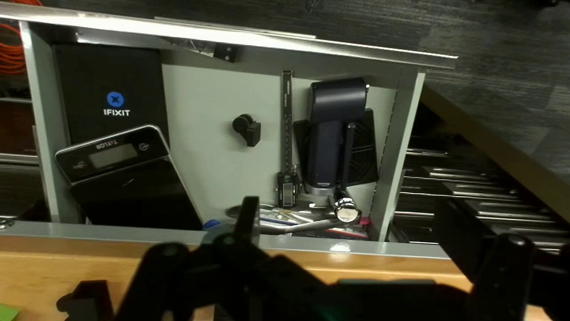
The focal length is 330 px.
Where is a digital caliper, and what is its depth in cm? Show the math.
Pixel: (287, 121)
Opposite edges: (288, 70), (288, 207)
Span in the image = 207 - 70 = 137 px
True span ≈ 22.1 cm
Distance = focal length · true span / span in the image = 330 · 22.1 / 137 = 53.2 cm
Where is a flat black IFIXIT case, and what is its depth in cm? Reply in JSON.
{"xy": [106, 64], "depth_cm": 43.4}
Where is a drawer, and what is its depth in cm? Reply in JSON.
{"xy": [402, 152], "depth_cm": 48.3}
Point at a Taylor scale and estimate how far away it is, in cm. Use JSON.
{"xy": [134, 187], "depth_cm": 48.8}
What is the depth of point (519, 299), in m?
0.082
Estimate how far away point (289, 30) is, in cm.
122.2
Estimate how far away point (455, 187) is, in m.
0.731
